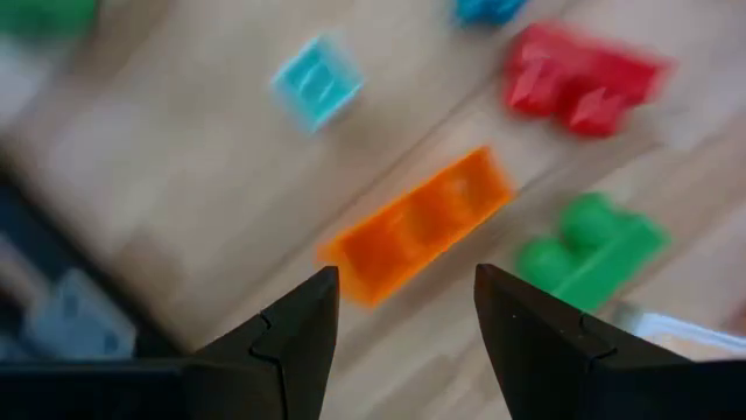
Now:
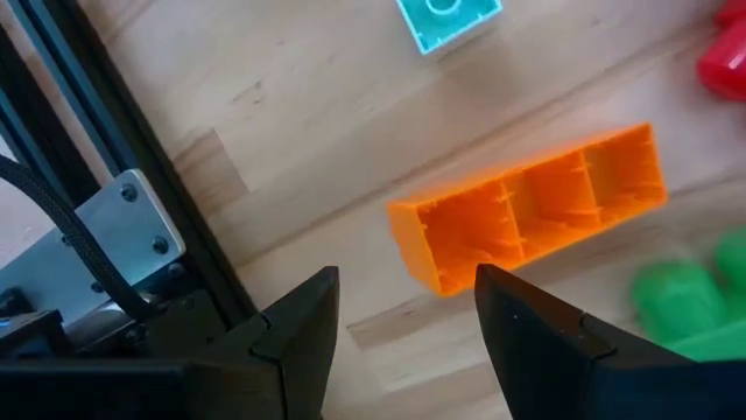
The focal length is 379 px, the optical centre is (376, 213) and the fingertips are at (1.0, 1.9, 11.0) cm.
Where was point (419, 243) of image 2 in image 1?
[346, 267]
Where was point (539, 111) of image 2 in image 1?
[412, 150]
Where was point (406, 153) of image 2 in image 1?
[317, 207]
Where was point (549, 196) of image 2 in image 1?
[432, 210]
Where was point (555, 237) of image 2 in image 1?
[444, 239]
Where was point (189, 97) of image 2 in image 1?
[114, 204]
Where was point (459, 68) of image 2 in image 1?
[343, 133]
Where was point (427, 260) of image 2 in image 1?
[355, 280]
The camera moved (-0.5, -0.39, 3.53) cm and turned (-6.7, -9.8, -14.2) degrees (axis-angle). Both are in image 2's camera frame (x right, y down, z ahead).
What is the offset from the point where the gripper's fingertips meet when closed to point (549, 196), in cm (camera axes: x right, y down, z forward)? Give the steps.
Match in image 1: (432, 210)
Lens distortion: small
With the camera's turn undone = (432, 210) rotated by (6.7, 9.8, 14.2) degrees = (505, 188)
Shift in x = 505 − 549 = -44 px
Pixels from centre = 505 − 376 = 129 px
Depth = (focal length × move right − pixels from centre × move ahead) ÷ shift = (379 × (-0.5) − 129 × 3.53) ÷ (-44) = (-189.5 − 455.37) ÷ (-44) = -644.87 ÷ (-44) = 14.7 cm
Right of the camera = (x − centre x) × depth ÷ focal length = (549 − 376) × 14.7 ÷ 379 = 6.7 cm
Down from the camera = (y − centre y) × depth ÷ focal length = (196 − 213) × 14.7 ÷ 379 = -0.7 cm
Offset = (right, down, depth) − fingertips = (6.7, -0.7, 14.7) − (1.0, 1.9, 11.0) = (5.7, -2.6, 3.7) cm
Is that point where the fingertips would close? no
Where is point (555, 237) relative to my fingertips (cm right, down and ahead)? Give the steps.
Match in image 1: (444, 239)
Lens distortion: small
With the camera's turn undone = (444, 239) rotated by (6.7, 9.8, 14.2) degrees = (509, 220)
Shift in x = 509 − 555 = -46 px
Pixels from centre = 509 − 376 = 133 px
Depth = (focal length × move right − pixels from centre × move ahead) ÷ shift = (379 × (-0.5) − 133 × 3.53) ÷ (-46) = (-189.5 − 469.49) ÷ (-46) = -658.99 ÷ (-46) = 14.3 cm
Right of the camera = (x − centre x) × depth ÷ focal length = (555 − 376) × 14.3 ÷ 379 = 6.8 cm
Down from the camera = (y − centre y) × depth ÷ focal length = (237 − 213) × 14.3 ÷ 379 = 0.9 cm
Offset = (right, down, depth) − fingertips = (6.8, 0.9, 14.3) − (1.0, 1.9, 11.0) = (5.8, -1.0, 3.3) cm
Is that point where the fingertips would close? no
